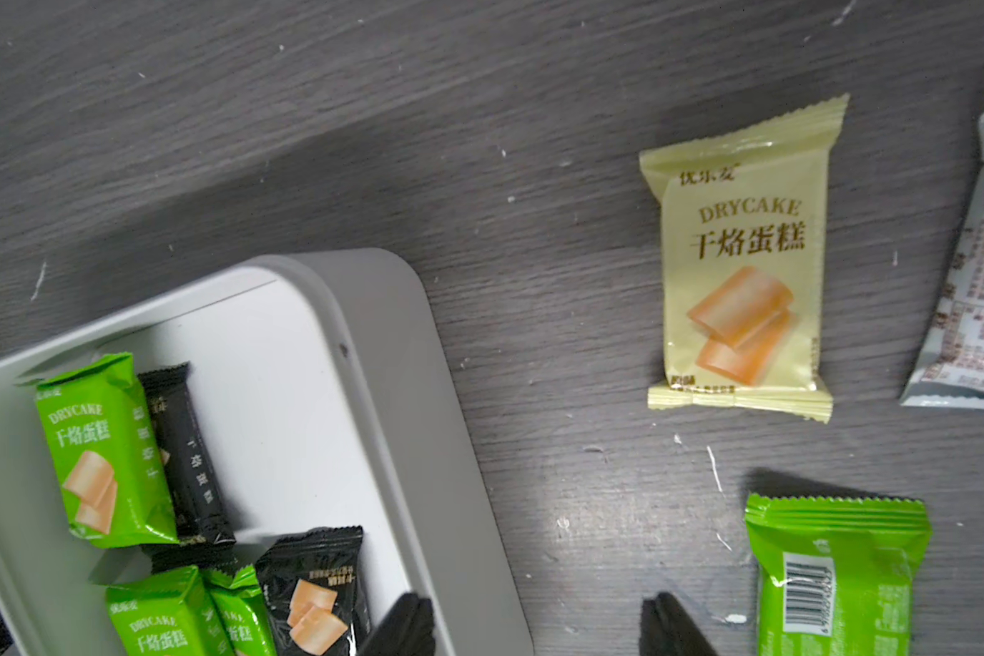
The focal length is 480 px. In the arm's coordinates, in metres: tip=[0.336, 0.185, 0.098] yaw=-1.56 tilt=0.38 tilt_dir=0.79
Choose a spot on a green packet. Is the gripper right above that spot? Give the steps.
Green packet: pixel (106, 451)
Where the gripper would land: (618, 439)
Gap right in the image ≈ -0.197 m
Gap up in the image ≈ -0.011 m
Image right, in the arm's axes = (cos(yaw), sin(yaw)) = (cos(-1.56), sin(-1.56)) = (0.011, -1.000)
Image up, in the arm's axes = (-sin(yaw), cos(yaw)) = (1.000, 0.011)
Move = gap right × image right + gap up × image up = -0.197 × (0.011, -1.000) + (-0.011) × (1.000, 0.011) = (-0.013, 0.197) m
Target = tip + move = (0.336, 0.185) + (-0.013, 0.197) = (0.323, 0.382) m
Distance to move = √((-0.013)² + 0.197²) = 0.197 m
Lined up (within 0.02 m)? 0.197 ≥ 0.02, so no
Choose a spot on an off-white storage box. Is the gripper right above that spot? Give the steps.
Off-white storage box: pixel (402, 383)
Where the gripper would land: (618, 439)
Gap right in the image ≈ -0.064 m
Gap up in the image ≈ 0.026 m
Image right, in the arm's axes = (cos(yaw), sin(yaw)) = (cos(-1.56), sin(-1.56)) = (0.011, -1.000)
Image up, in the arm's axes = (-sin(yaw), cos(yaw)) = (1.000, 0.011)
Move = gap right × image right + gap up × image up = -0.064 × (0.011, -1.000) + 0.026 × (1.000, 0.011) = (0.025, 0.064) m
Target = tip + move = (0.336, 0.185) + (0.025, 0.064) = (0.361, 0.249) m
Distance to move = √(0.025² + 0.064²) = 0.069 m
Lined up (within 0.02 m)? 0.069 ≥ 0.02, so no
